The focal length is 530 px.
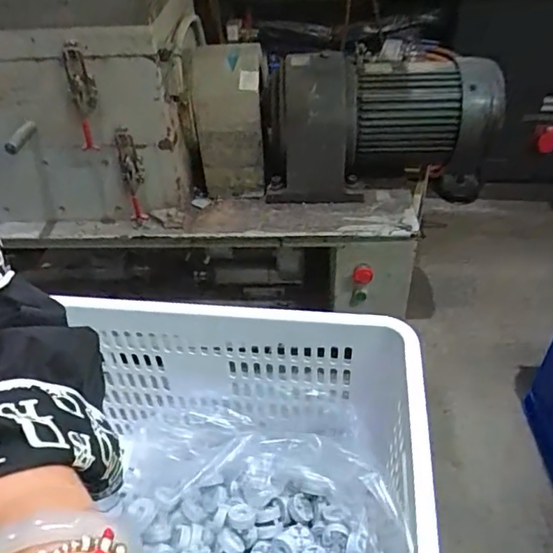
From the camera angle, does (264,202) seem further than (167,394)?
Yes

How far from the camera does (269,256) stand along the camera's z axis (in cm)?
133.5

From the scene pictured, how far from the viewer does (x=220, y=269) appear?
1442 mm

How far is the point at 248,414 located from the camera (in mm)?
749

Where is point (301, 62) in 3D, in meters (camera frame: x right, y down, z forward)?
(0.053, -0.446, 1.112)

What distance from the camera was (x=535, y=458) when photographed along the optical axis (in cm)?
115.0

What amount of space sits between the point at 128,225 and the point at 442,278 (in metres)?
1.037

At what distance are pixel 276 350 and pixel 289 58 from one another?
0.682 meters

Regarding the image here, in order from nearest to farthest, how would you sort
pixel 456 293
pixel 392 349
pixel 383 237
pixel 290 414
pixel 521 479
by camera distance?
pixel 392 349 < pixel 290 414 < pixel 383 237 < pixel 521 479 < pixel 456 293

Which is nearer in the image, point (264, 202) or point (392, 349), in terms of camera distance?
point (392, 349)

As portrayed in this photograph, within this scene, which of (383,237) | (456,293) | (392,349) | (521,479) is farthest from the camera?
(456,293)

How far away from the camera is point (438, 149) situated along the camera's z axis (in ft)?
3.488

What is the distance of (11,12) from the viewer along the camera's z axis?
0.869 metres

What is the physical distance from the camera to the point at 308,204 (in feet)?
3.598

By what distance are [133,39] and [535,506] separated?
46.57 inches

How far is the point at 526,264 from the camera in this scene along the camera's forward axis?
1.655 meters

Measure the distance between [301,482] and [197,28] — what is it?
1.019m

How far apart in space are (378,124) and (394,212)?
17.5 centimetres

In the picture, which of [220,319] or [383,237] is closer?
[220,319]

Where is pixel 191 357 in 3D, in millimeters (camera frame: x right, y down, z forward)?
(-110, 105, 691)

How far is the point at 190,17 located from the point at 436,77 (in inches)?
19.63

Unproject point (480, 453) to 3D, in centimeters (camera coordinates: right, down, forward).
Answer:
(46.2, 40.0, 120.6)

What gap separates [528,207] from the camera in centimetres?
181.6
